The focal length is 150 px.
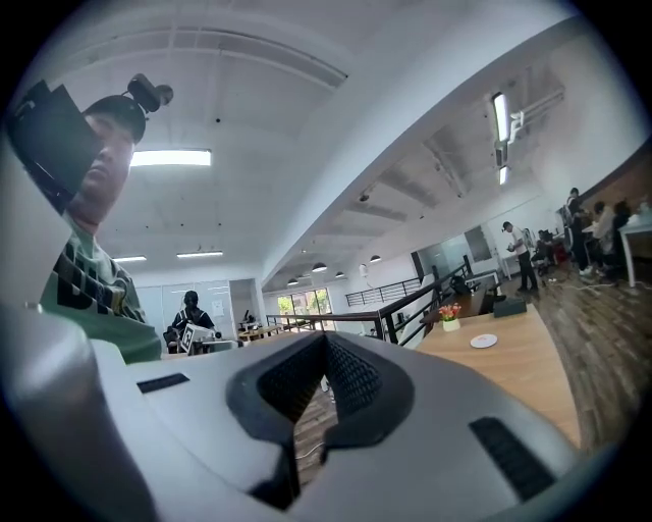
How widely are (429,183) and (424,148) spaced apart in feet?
6.189

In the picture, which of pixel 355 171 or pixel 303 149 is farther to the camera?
pixel 303 149

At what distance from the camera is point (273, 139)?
80.12 inches

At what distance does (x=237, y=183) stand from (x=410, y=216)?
6622 mm

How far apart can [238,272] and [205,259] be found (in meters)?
1.223

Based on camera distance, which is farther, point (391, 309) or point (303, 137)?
point (303, 137)

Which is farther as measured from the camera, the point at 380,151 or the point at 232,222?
the point at 232,222

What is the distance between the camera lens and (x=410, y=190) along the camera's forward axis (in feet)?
13.620

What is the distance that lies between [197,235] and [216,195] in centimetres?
205.9

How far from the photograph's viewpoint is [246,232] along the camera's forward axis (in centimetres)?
467.5

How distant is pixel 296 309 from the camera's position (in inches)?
278.70

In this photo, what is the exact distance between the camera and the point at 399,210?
5.638 m

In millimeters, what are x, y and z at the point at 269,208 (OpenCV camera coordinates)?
(-1495, -1291, 3711)

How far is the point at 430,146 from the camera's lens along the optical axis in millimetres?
2295

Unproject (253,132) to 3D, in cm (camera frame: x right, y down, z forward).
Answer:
(-113.1, -192.8, 180.8)

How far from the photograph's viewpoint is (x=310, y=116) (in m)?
1.847

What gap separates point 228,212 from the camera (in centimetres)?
347.3

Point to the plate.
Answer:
(484,341)
